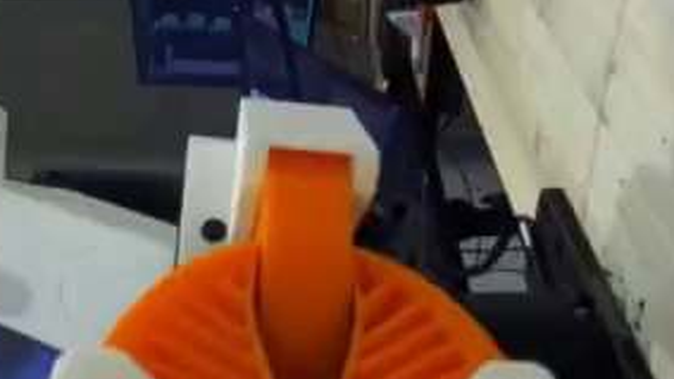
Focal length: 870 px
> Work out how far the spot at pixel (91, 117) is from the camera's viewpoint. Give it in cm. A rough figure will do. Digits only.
289
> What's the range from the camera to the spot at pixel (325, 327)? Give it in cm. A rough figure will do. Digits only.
15
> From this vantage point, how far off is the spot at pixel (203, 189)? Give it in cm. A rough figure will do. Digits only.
27
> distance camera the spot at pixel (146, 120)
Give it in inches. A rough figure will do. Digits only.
115
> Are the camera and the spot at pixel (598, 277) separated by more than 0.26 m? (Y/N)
Y
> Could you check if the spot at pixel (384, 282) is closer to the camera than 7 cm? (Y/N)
N
